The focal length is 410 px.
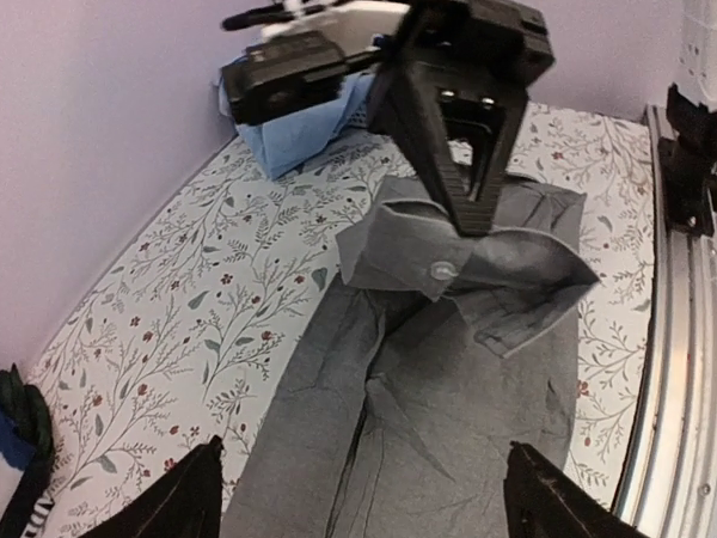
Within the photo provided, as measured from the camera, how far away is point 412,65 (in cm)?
16.1

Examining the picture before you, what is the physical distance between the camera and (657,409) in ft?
0.927

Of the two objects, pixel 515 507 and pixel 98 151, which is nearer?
pixel 515 507

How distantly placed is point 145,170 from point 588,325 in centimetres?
67.5

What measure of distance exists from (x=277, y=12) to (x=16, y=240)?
1.769 ft

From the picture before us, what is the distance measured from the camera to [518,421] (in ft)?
1.002

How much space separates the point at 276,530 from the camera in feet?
0.951

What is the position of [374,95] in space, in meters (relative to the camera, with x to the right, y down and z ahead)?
(0.009, -0.094, 0.207)

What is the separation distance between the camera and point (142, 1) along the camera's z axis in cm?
49.4

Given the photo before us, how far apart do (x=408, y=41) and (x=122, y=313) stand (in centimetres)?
50.6

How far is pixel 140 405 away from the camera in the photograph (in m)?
0.397

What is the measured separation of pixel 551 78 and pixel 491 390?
1.875 ft

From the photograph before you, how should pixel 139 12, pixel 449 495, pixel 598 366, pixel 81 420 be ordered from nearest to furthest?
pixel 449 495 < pixel 598 366 < pixel 81 420 < pixel 139 12

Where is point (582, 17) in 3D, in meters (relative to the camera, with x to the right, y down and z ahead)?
(0.362, -0.405, 0.502)

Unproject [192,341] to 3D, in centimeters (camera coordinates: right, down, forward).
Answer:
(-19.2, 8.4, 44.1)

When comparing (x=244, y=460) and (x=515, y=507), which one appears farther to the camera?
(x=244, y=460)

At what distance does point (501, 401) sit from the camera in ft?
1.038

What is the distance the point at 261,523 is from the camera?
0.297m

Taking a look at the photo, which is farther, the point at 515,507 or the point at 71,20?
the point at 71,20

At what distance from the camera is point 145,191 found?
0.620m

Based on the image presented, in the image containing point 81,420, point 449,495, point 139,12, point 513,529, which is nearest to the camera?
point 513,529

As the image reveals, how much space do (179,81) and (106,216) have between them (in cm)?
26.4

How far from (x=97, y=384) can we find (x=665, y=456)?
61.3 cm
